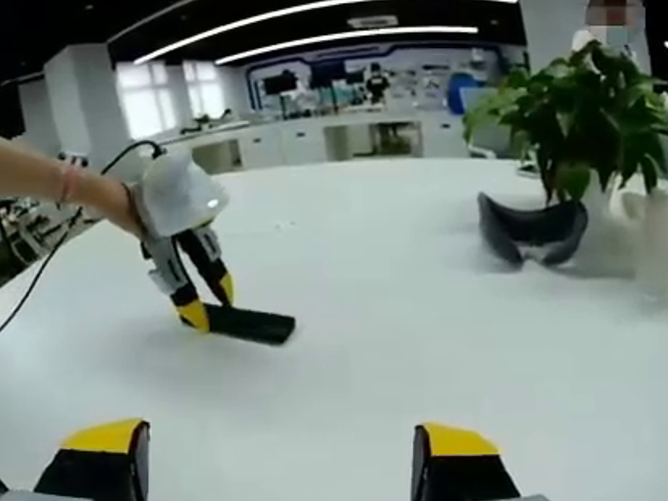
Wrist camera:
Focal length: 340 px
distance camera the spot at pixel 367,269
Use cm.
~47.6cm
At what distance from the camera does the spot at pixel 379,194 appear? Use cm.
~76.8cm
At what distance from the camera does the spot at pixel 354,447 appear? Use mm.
~233mm
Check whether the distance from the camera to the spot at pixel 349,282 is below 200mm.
No
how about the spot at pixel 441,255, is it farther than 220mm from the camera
Yes
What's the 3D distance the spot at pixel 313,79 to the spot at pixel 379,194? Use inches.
~155.2in
